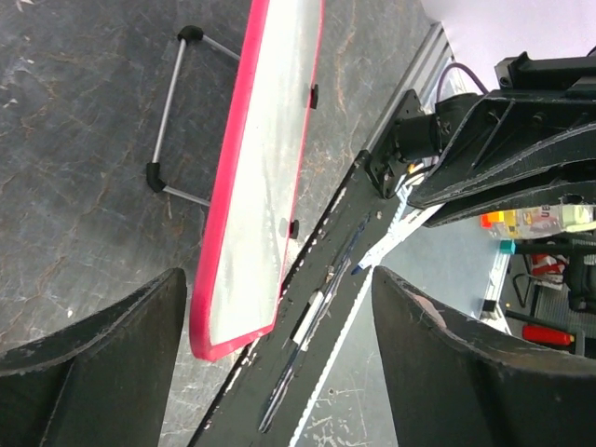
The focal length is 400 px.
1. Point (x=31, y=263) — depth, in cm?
Around 26.7 cm.
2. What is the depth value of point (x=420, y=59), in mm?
Around 704 mm.
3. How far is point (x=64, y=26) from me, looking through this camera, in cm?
Around 28.7 cm.
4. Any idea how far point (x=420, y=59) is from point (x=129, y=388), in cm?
Around 73.6 cm.
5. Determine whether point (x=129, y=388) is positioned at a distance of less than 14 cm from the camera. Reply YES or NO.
YES.
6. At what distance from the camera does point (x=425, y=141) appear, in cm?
Around 57.6 cm.
